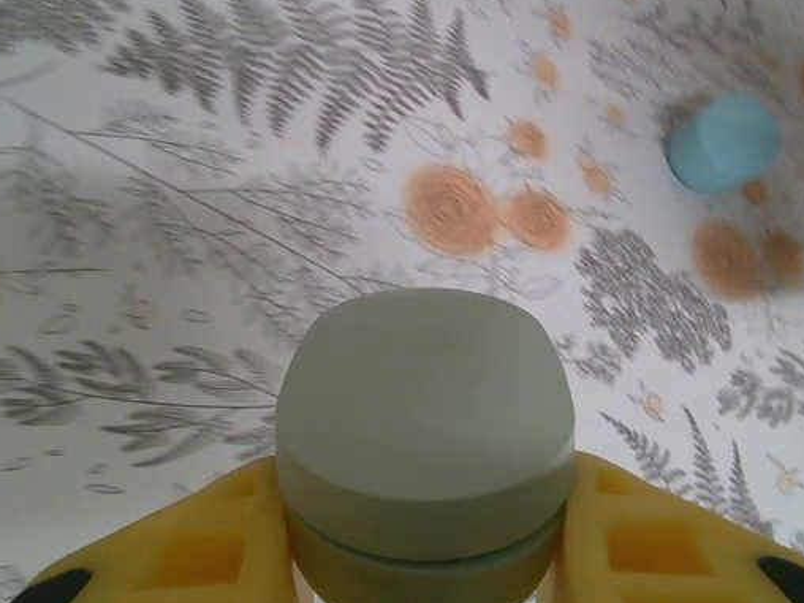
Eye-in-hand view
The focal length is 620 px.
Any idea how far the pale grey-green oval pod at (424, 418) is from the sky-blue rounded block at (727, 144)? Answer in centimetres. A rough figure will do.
28 cm.
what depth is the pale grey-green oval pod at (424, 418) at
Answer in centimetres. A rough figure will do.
7 cm.
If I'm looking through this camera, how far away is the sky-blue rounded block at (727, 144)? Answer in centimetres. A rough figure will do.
29 cm.
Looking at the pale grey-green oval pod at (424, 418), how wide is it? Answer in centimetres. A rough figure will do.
4 cm.
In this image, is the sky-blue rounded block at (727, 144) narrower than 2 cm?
No.
